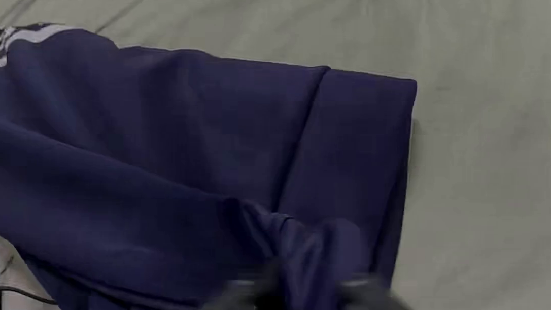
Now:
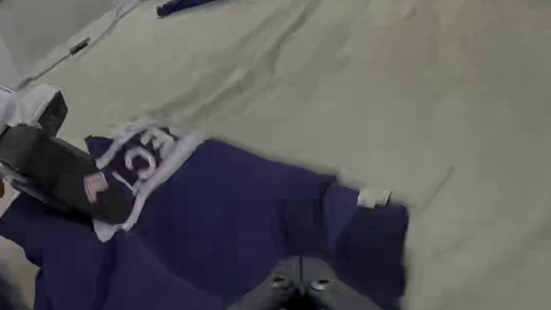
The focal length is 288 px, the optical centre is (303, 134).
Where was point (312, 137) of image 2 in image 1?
out of view
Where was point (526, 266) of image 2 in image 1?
[182, 44]
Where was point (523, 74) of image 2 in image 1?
out of view
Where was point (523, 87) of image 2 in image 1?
out of view
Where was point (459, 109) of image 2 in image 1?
out of view
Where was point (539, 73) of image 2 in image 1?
out of view
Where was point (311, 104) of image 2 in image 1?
out of view
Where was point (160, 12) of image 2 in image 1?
out of view
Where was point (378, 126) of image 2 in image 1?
out of view
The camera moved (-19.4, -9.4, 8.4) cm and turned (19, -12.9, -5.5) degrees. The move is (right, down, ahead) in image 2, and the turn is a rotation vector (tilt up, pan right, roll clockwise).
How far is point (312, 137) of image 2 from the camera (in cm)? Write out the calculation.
Match in image 1: out of view, so can't triangulate
Depth ≈ 26.6 cm
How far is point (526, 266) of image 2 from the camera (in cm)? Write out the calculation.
Match in image 1: (182, 44)
Lens distortion: too large to triangulate
Depth ≈ 14.7 cm
